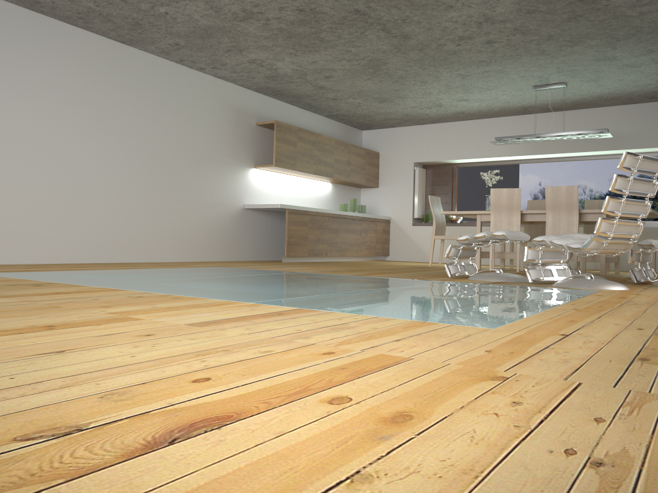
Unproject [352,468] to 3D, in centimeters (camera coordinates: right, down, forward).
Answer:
(3, 30, 71)

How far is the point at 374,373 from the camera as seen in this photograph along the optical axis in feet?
4.03

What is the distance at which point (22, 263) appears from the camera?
5449mm

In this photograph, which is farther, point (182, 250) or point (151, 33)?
point (182, 250)

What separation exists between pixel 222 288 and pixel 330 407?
2.42 meters

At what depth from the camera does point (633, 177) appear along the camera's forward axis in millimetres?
3992

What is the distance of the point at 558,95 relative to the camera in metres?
8.02

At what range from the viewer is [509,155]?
9.30 metres

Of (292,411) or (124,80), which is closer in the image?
(292,411)

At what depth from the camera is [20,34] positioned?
5410mm

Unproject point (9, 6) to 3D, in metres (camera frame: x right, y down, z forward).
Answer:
(-2.98, -2.08, 5.32)

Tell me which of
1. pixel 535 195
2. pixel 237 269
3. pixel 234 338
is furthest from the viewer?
pixel 535 195

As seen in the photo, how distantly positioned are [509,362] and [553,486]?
2.45 feet

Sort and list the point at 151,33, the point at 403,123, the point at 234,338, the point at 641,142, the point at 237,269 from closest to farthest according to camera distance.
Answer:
the point at 234,338 → the point at 237,269 → the point at 151,33 → the point at 641,142 → the point at 403,123

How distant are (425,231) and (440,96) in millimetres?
2690

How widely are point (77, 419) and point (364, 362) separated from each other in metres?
0.67

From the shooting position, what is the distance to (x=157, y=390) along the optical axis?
104cm

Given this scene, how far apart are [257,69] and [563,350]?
625 cm

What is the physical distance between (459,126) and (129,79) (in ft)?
18.4

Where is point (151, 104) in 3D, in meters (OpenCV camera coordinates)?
(-2.09, -1.47, 6.70)

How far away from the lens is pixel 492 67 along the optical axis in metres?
6.82

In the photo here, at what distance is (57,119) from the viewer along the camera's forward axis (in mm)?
5728
